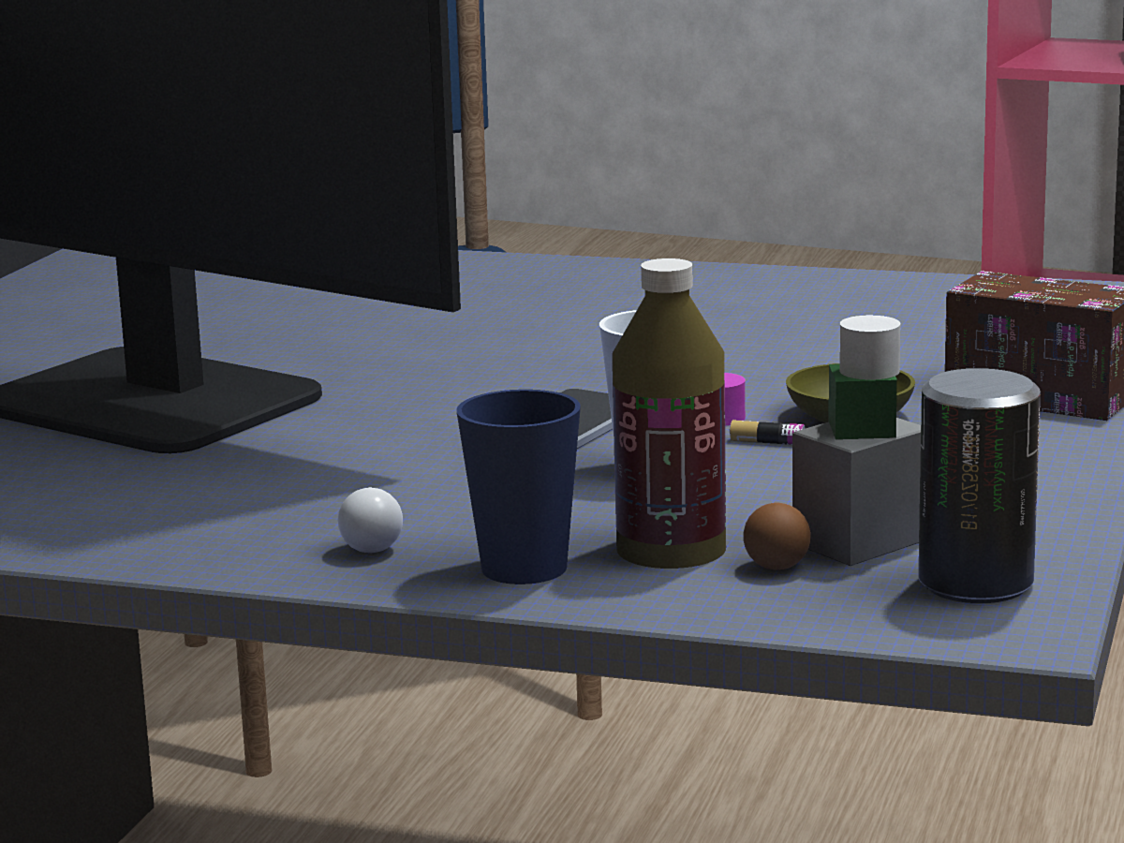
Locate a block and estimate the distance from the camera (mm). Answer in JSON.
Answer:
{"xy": [862, 406], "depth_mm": 1402}

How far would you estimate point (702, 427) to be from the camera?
139.4 centimetres

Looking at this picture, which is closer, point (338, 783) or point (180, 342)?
point (180, 342)

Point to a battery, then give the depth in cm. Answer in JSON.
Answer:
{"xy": [763, 432], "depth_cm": 162.6}

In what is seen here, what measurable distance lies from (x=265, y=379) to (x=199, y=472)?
0.598 ft

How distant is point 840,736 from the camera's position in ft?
8.58

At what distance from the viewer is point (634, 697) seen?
2.73 meters

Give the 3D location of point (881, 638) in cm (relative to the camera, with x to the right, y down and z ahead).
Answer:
(17.6, 11.9, 130.7)

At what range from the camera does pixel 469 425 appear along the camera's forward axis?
4.499ft

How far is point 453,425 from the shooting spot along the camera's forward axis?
1.69 m

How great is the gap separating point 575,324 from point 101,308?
415 mm

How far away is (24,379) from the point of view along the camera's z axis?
1.80 metres

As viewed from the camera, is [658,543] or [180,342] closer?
[658,543]

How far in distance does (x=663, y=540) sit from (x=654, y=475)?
0.04 m

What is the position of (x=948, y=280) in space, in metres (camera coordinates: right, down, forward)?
(0.331, -0.121, 2.034)

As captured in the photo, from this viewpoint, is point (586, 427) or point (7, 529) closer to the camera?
point (7, 529)

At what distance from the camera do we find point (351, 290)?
1.61 meters

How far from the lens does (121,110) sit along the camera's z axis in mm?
1693

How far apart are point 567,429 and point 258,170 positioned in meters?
0.38
